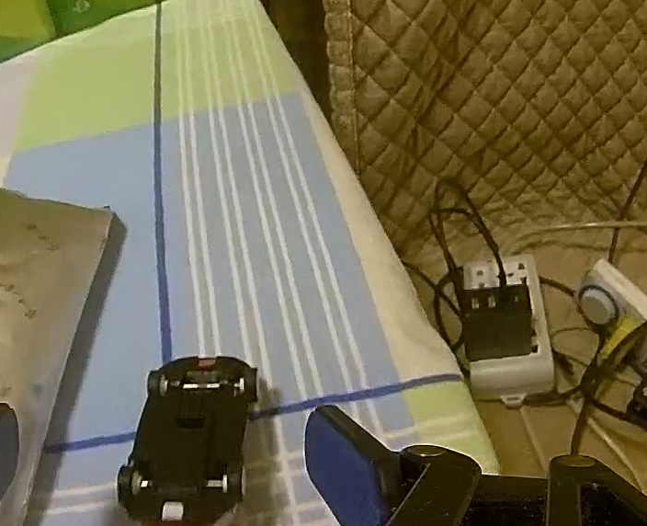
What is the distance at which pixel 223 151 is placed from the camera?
0.300m

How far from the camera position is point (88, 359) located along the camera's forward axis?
21.9cm

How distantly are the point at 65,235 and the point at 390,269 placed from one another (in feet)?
0.385

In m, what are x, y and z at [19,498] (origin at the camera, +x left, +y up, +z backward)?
(0.084, -0.068, -0.174)

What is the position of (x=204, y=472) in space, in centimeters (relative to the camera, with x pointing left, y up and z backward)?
(2.9, -5.3, -16.8)

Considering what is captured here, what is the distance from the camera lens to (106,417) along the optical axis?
0.204m

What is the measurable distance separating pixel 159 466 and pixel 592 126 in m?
0.614

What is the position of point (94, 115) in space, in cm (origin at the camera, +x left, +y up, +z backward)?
(11.4, 7.5, -32.7)

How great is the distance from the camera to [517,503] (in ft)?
0.287

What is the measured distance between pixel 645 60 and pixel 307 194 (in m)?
0.513

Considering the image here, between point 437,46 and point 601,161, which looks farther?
point 601,161

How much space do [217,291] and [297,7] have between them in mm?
356

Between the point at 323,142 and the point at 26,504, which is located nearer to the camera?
the point at 26,504

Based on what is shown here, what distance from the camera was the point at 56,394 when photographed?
20.3 centimetres

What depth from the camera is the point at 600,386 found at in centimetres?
57.0

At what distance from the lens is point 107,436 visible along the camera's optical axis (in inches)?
7.85

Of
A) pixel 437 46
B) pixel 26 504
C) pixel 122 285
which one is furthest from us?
pixel 437 46

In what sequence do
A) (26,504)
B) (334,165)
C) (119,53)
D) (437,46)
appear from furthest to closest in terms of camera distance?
1. (437,46)
2. (119,53)
3. (334,165)
4. (26,504)

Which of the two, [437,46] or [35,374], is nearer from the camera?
[35,374]

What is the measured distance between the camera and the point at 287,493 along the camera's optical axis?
0.187 m

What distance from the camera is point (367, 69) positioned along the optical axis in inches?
21.47

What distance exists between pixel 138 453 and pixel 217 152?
6.38 inches

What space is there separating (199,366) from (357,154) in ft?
1.332
